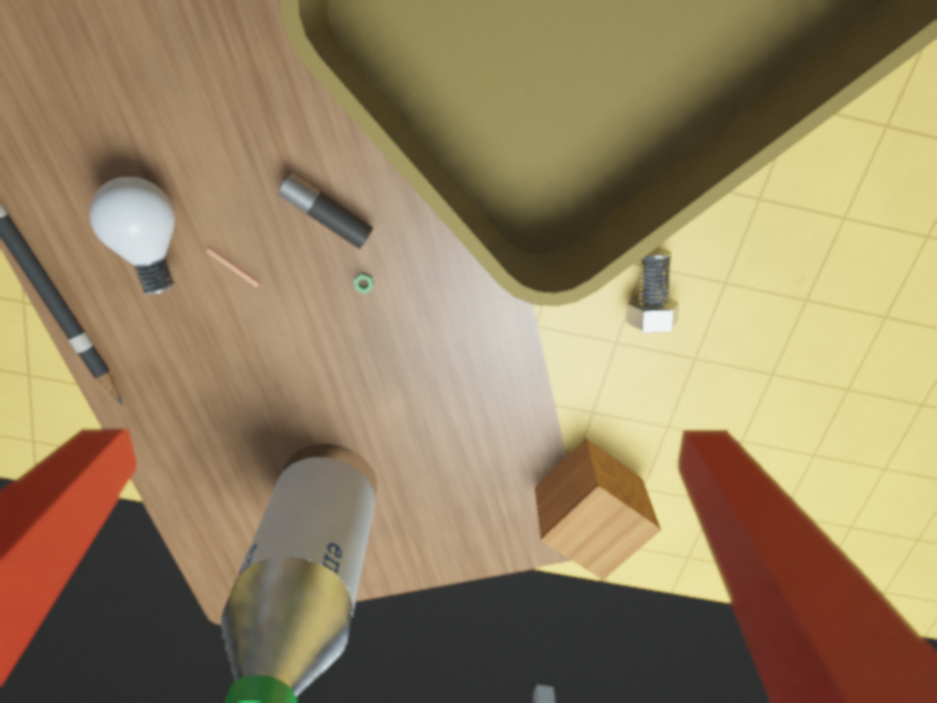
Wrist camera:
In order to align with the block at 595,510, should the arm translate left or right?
right
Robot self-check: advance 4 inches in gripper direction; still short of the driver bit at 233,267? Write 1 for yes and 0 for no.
1
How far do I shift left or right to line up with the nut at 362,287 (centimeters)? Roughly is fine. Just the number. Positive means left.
5
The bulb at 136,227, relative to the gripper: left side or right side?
left
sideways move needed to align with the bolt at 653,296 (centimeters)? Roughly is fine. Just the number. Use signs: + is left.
-11
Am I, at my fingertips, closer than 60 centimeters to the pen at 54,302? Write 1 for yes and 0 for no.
1
